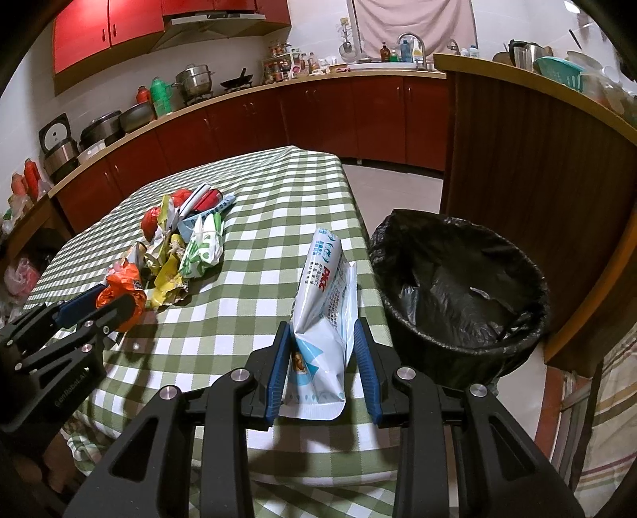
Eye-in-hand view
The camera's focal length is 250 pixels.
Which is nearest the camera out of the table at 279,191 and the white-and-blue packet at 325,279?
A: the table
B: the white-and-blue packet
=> B: the white-and-blue packet
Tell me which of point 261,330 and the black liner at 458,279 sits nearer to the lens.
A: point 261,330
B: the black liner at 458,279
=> A: point 261,330
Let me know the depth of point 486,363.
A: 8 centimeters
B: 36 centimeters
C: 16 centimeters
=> C: 16 centimeters
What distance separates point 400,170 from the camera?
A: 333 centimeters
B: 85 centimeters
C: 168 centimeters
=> C: 168 centimeters
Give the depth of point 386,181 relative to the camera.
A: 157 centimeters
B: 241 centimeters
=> A: 157 centimeters
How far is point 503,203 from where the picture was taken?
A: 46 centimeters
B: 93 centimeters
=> A: 46 centimeters
